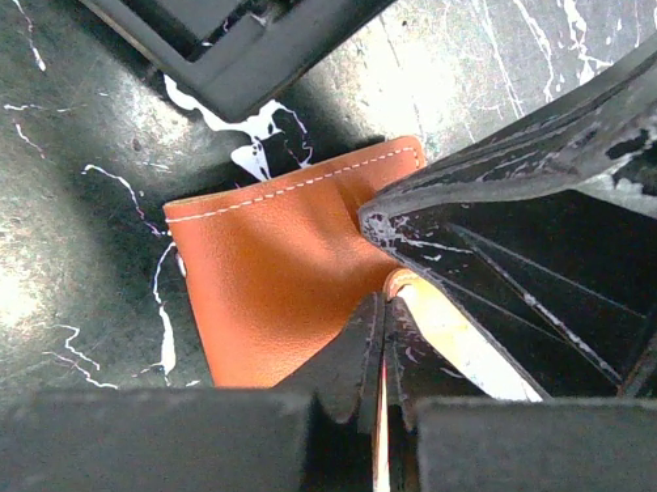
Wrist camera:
In which direction and by how much should the end effector translate sideways to align with the small brown leather-like folding wallet? Use a full sentence. -> The left/right displacement of the small brown leather-like folding wallet relative to the tool tip is 28 millimeters left.
What's the distance to the small brown leather-like folding wallet from the camera position? Use a full sentence. -> The camera is separated from the small brown leather-like folding wallet by 141 millimeters.
